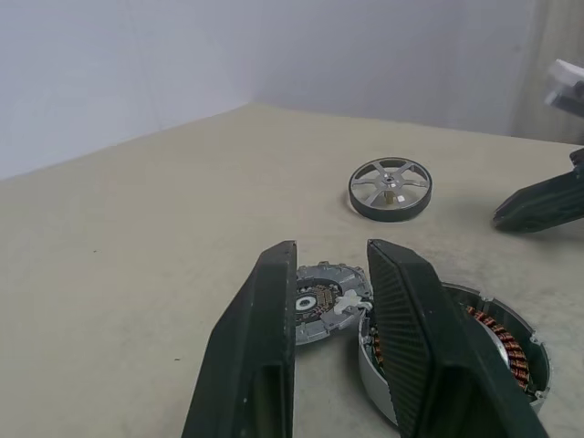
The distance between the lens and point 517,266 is 10 inches.
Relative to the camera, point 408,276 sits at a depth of 3 inches.
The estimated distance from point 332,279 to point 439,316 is 7 inches.
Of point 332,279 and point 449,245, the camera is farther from point 449,245.
